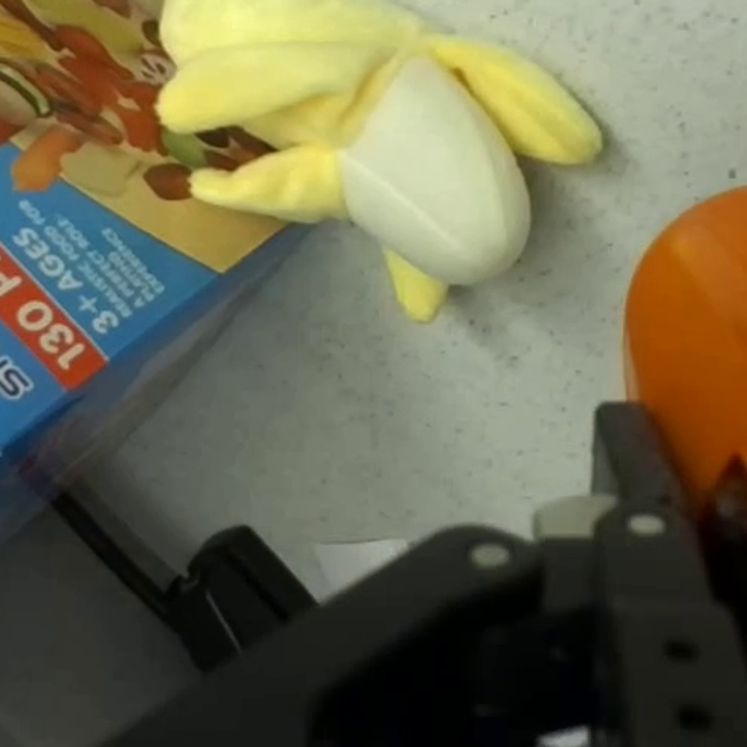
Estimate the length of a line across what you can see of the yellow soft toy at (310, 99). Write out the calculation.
True size: about 12.3 cm
Opposite edges: (162, 17), (529, 222)
Size in pixels = sqrt((529 - 162)^2 + (222 - 17)^2) = 420 px
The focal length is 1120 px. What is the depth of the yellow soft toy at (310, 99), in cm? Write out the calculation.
Depth = focal length * true size / size in pixels = 1120 * 12.3 / 420 = 32.8 cm
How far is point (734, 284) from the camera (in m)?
0.16
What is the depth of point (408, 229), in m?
0.31
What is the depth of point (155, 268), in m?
0.31
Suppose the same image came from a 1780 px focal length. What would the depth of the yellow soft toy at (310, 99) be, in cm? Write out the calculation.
Depth = focal length * true size / size in pixels = 1780 * 12.3 / 420 = 52.1 cm
